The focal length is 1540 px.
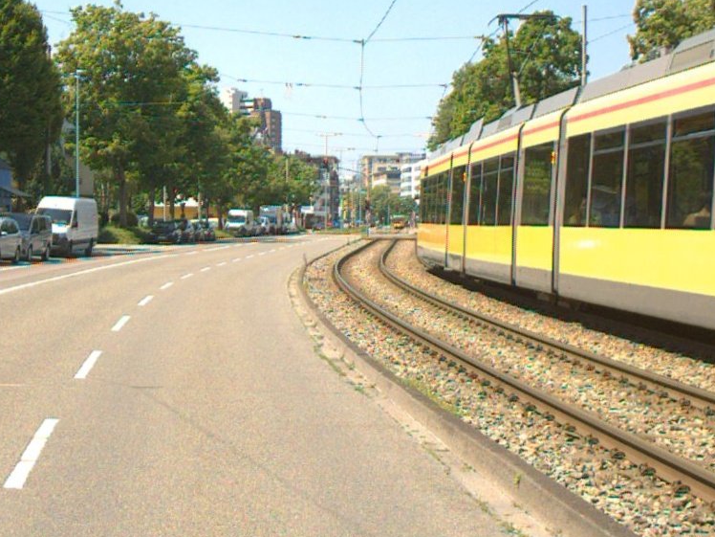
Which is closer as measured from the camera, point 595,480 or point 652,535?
point 652,535

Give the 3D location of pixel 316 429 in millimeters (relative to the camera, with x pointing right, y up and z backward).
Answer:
(-310, -1142, -11559)

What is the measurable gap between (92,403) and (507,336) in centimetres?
943

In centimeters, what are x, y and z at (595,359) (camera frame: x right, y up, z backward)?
(257, -93, -1715)

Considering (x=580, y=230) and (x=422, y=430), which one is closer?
(x=422, y=430)

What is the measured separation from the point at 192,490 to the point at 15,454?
1.56 metres

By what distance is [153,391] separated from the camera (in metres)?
13.6

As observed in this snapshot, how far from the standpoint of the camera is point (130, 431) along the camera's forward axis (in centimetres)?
1116

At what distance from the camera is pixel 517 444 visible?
1051 centimetres

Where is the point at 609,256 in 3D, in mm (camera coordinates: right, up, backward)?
(3293, 156, -20720)

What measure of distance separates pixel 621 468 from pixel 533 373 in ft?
20.6

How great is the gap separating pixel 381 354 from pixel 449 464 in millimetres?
7046

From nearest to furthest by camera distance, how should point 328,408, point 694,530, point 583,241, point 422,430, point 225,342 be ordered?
point 694,530
point 422,430
point 328,408
point 225,342
point 583,241

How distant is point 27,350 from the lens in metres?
17.2

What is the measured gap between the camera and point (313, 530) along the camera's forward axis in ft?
25.7

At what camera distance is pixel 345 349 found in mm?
18290

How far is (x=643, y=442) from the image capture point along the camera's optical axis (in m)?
10.3

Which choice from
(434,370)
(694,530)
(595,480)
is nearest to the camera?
(694,530)

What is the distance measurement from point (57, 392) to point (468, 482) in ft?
16.2

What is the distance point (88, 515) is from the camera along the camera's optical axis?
26.5 feet

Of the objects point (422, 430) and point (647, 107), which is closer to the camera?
point (422, 430)

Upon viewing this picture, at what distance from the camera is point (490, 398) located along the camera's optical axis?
13.4 m

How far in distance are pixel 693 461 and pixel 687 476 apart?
92 mm
